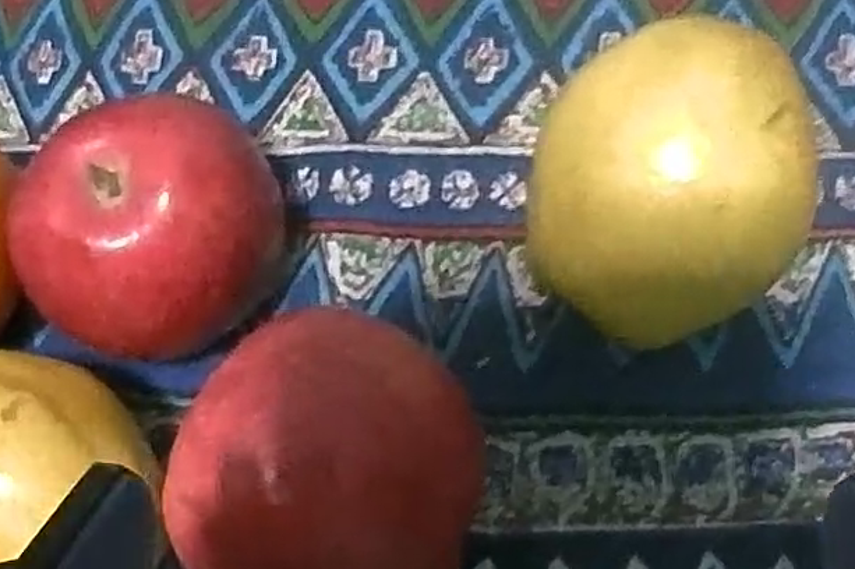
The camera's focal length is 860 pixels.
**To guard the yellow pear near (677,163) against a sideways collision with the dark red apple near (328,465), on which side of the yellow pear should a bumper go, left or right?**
left

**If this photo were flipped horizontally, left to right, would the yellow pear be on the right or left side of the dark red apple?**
left

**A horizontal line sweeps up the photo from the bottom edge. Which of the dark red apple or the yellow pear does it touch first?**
the dark red apple

